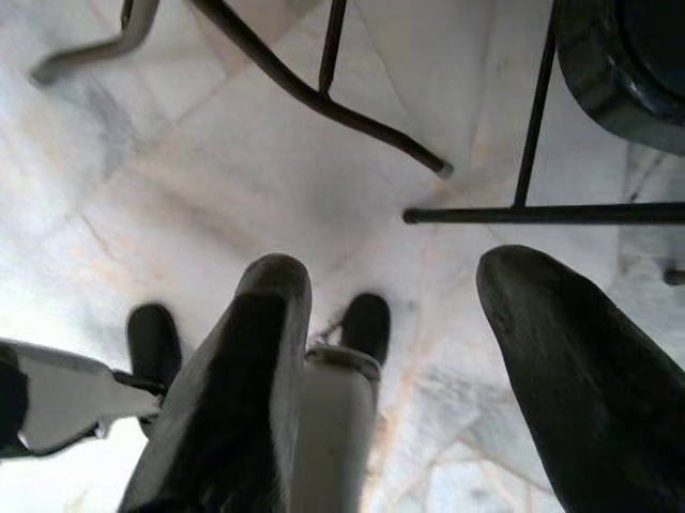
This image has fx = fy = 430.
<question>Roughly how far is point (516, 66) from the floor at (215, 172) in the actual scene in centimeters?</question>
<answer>49.0 cm</answer>
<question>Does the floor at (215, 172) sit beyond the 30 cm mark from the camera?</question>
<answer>Yes</answer>
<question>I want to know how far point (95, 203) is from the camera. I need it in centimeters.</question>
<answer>64.5 cm</answer>
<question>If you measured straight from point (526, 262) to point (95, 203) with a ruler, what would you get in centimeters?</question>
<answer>69.3 cm</answer>
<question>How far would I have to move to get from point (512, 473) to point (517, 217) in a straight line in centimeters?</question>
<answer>40.6 cm</answer>
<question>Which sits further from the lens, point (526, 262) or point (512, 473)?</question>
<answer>Point (512, 473)</answer>
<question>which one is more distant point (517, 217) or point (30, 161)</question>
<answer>Point (30, 161)</answer>
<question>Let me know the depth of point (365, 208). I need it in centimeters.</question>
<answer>65.4 cm</answer>
